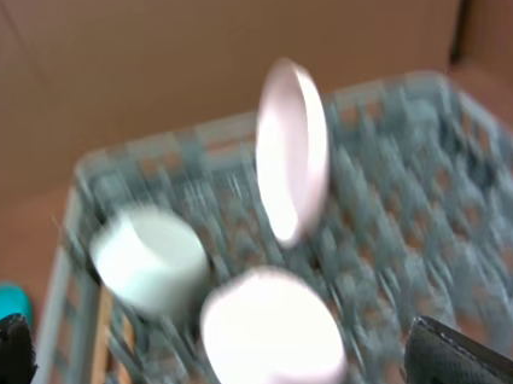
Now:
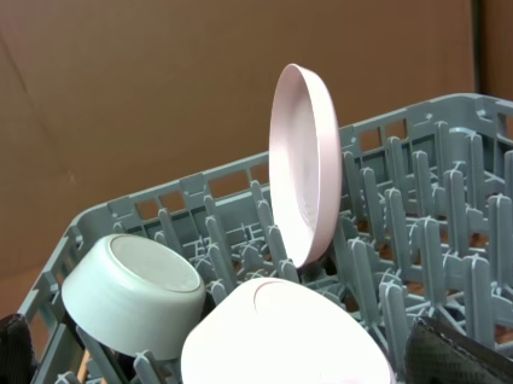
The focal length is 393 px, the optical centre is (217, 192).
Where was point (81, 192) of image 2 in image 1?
[76, 131]
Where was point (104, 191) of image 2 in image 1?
[98, 130]
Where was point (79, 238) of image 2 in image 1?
[90, 196]
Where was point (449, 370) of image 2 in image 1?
on the gripper
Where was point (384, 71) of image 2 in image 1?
[371, 25]
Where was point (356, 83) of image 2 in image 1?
[344, 36]
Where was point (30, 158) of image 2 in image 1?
[24, 100]
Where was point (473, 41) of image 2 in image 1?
out of view
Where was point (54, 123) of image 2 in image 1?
[47, 67]
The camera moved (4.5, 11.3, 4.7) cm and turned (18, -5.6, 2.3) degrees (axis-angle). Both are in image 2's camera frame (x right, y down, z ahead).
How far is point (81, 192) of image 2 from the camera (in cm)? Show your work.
In image 1: (76, 131)
Lens distortion: small
With the camera's turn undone = (76, 131) rotated by (-18, 5.6, -2.3) degrees = (118, 260)
Parallax in y = 260 − 192 = 68 px
Pixels from centre = 260 − 192 = 68 px
Depth = (focal length × move down − pixels from centre × move ahead) ÷ parallax = (393 × 11.3 − 68 × 4.7) ÷ 68 = (4440.9 − 319.6) ÷ 68 = 4121.3 ÷ 68 = 60.6 cm
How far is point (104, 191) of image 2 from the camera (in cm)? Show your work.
In image 1: (98, 130)
Lens distortion: small
With the camera's turn undone = (98, 130) rotated by (-18, 5.6, -2.3) degrees = (139, 259)
Parallax in y = 259 − 191 = 68 px
Pixels from centre = 259 − 192 = 67 px
Depth = (focal length × move down − pixels from centre × move ahead) ÷ parallax = (393 × 11.3 − 67 × 4.7) ÷ 68 = (4440.9 − 314.9) ÷ 68 = 4126 ÷ 68 = 60.7 cm
